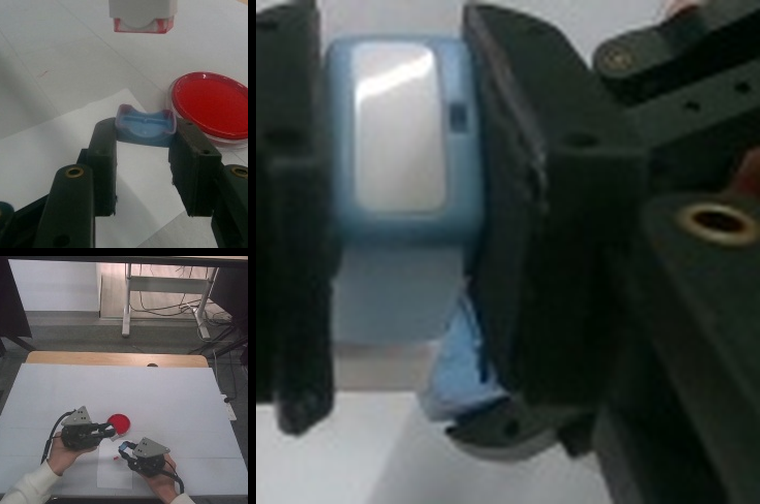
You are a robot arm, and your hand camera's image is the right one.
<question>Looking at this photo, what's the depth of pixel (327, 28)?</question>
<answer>30.5 cm</answer>
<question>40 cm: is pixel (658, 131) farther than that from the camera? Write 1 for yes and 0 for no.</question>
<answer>0</answer>
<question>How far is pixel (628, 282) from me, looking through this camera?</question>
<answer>8.4 cm</answer>
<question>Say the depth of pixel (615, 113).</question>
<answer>9.1 cm</answer>
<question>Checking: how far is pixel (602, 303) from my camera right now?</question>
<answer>9.0 cm</answer>
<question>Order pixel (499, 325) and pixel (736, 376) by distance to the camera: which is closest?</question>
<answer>pixel (736, 376)</answer>
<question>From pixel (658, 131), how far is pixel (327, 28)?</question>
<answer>15.4 cm</answer>
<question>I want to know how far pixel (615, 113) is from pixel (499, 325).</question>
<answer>2.3 cm</answer>
